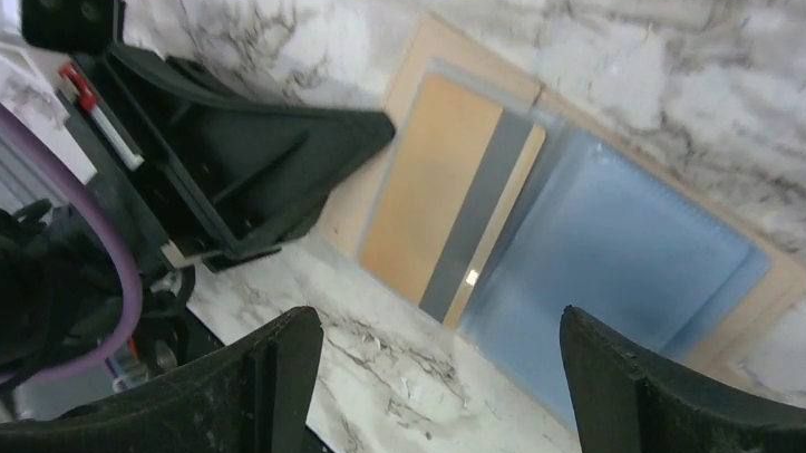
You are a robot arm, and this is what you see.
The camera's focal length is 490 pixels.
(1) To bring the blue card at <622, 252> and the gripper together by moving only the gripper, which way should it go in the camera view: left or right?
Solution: Right.
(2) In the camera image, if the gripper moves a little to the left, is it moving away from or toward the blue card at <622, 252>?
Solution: Away from.
